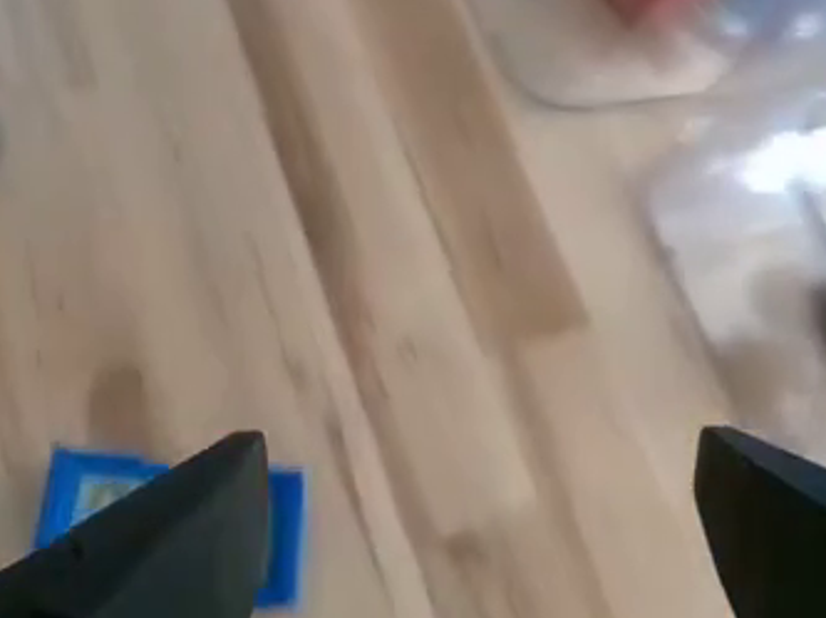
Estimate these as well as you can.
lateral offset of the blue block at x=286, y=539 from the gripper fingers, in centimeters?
Close to 4.5 cm to the left.
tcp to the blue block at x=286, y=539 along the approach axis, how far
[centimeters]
Roughly 7.4 cm.
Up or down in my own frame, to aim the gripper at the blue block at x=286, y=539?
Move down.
